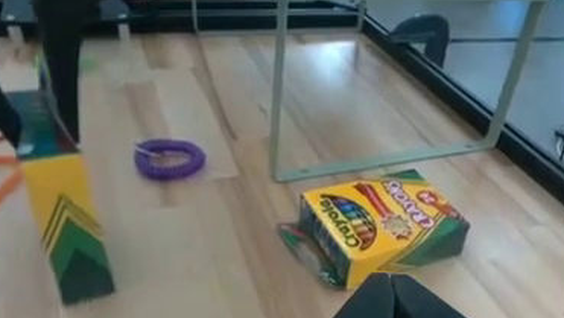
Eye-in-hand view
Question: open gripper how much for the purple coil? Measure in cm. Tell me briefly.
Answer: Just about 5 centimetres.

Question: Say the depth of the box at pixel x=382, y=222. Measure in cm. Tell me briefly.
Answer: Roughly 33 centimetres from the viewpoint.

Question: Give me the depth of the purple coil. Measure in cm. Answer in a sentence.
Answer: I'd estimate 40 centimetres.

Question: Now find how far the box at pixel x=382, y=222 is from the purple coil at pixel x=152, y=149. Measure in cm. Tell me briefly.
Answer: Around 20 centimetres.

